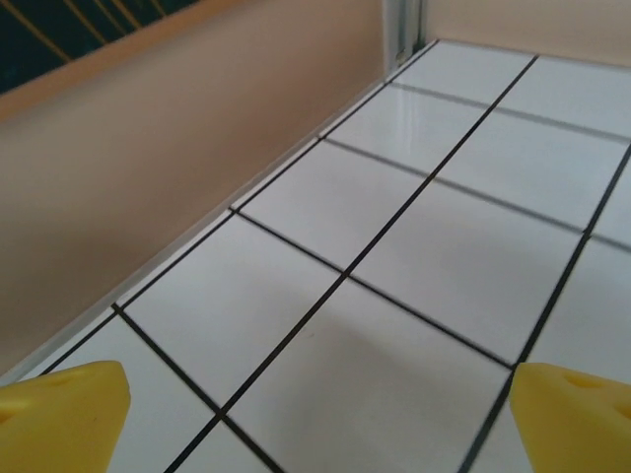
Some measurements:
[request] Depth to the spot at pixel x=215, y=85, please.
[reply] 287mm
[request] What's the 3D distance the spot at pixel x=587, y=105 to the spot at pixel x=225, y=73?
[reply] 280mm
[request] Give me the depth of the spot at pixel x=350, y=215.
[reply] 261mm
